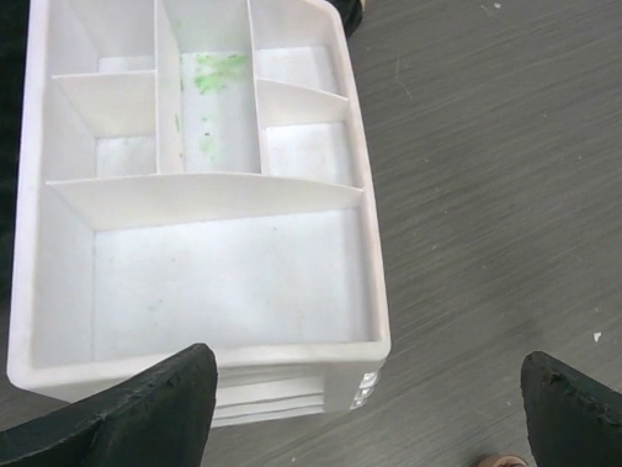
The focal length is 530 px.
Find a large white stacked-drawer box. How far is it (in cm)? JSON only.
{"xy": [198, 218], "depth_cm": 30.8}
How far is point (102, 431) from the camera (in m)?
0.087
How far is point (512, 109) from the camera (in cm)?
60.6
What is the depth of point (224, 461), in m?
0.463
